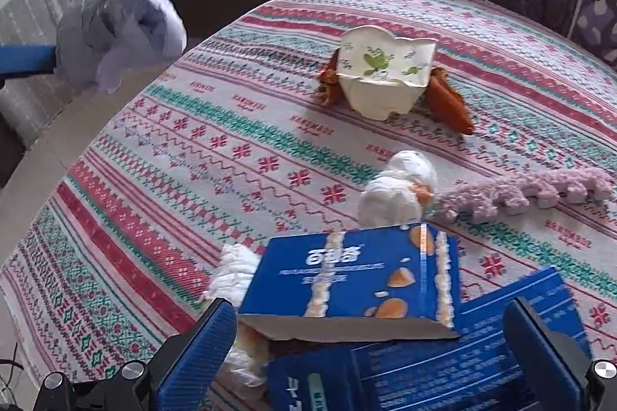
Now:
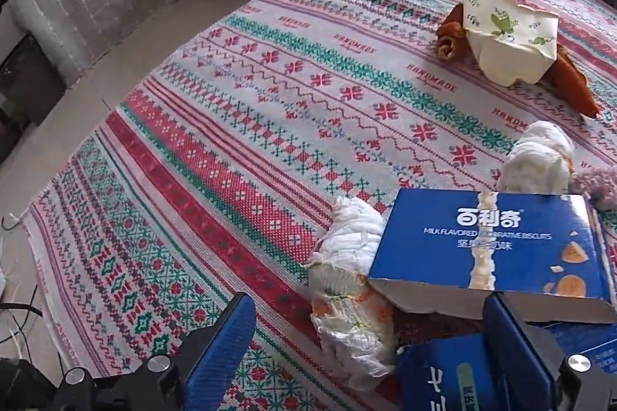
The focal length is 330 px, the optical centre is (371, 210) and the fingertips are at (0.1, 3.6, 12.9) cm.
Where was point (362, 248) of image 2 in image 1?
[235, 286]
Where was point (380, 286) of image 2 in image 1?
[246, 319]
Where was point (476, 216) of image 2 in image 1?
[322, 256]
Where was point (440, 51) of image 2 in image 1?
[320, 98]
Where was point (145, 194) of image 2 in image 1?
[90, 253]
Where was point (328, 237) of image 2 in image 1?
[213, 278]
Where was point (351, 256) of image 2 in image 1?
[226, 292]
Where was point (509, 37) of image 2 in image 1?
[382, 73]
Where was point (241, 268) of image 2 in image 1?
[161, 308]
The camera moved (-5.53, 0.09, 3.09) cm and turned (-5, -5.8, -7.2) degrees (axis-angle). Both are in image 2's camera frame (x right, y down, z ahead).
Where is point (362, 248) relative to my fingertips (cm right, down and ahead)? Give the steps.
In image 1: (235, 286)
Lens distortion: too large to triangulate
Depth ≈ 13.8 cm
Right of the camera = (x - centre x) · depth / focal length = (362 - 371) · 13.8 / 330 = -0.4 cm
Down from the camera = (y - centre y) · depth / focal length = (248 - 210) · 13.8 / 330 = 1.6 cm
Offset = (right, down, depth) - fingertips = (-0.4, 1.6, 13.8) - (0.1, 3.6, 12.9) = (-0.5, -2.0, 0.9) cm
Would the fingertips close on that exact spot? maybe
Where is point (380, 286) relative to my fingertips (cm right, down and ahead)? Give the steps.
In image 1: (246, 319)
Lens distortion: too large to triangulate
Depth ≈ 12.7 cm
Right of the camera = (x - centre x) · depth / focal length = (380 - 371) · 12.7 / 330 = 0.3 cm
Down from the camera = (y - centre y) · depth / focal length = (286 - 210) · 12.7 / 330 = 2.9 cm
Offset = (right, down, depth) - fingertips = (0.3, 2.9, 12.7) - (0.1, 3.6, 12.9) = (0.2, -0.7, -0.2) cm
Would the fingertips close on that exact spot? yes
